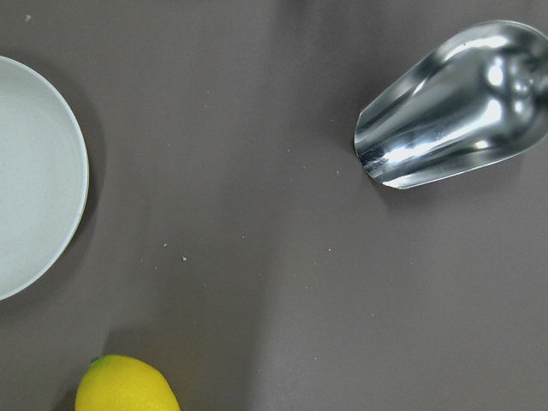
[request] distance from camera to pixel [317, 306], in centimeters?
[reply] 32 centimeters
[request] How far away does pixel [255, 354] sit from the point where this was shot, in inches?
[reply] 13 inches
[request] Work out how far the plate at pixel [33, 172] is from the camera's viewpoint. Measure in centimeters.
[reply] 33 centimeters
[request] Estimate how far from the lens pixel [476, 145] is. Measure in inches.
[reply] 12 inches
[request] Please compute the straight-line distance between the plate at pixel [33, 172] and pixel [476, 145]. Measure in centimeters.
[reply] 35 centimeters
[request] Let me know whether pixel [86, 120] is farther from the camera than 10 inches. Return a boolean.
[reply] True
